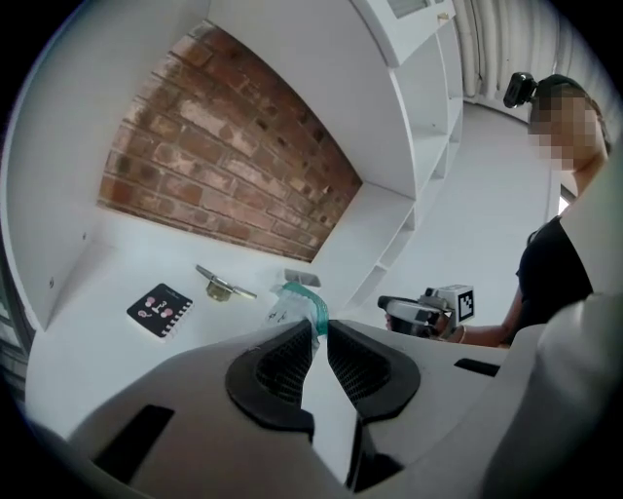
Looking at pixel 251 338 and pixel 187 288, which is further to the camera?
pixel 187 288

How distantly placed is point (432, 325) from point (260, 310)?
378 millimetres

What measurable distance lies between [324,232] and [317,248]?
9.2cm

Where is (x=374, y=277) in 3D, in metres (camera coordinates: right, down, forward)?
(0.302, 0.145, 0.726)

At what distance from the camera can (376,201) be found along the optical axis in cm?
51.7

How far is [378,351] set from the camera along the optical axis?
0.061 m

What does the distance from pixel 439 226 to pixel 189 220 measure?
112.5cm

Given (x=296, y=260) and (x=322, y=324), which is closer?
(x=322, y=324)

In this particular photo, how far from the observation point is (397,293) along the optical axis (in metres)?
0.811

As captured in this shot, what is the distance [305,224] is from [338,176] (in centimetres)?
25.0

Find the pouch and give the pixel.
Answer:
[290,307]

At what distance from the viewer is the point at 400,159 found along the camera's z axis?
11.99 inches

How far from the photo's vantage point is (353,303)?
2.383ft

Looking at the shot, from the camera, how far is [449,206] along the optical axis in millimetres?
659

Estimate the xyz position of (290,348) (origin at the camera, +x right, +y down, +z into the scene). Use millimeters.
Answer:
(-16, 63, 83)

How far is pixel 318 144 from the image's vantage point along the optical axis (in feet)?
1.476

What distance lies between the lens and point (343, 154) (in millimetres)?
534
